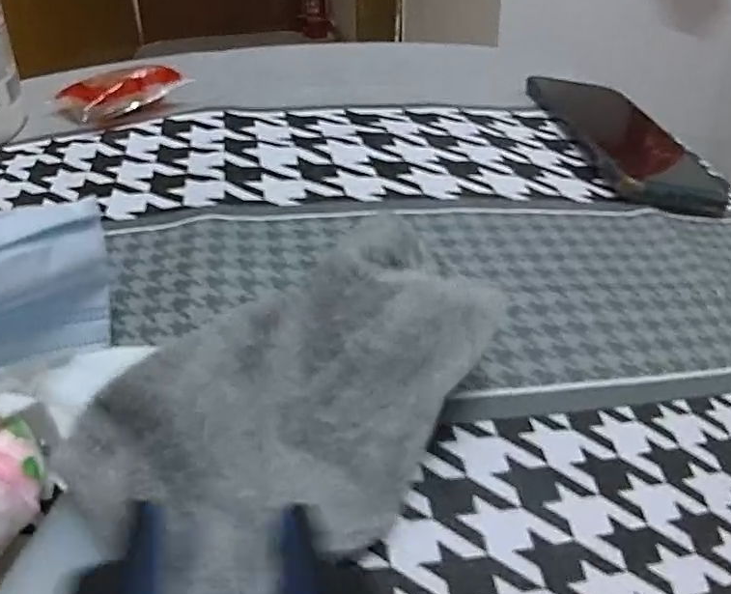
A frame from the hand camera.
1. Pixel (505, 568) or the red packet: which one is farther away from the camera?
the red packet
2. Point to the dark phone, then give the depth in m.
(629, 145), 0.314 meters
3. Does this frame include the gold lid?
no
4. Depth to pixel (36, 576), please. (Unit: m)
0.104 meters
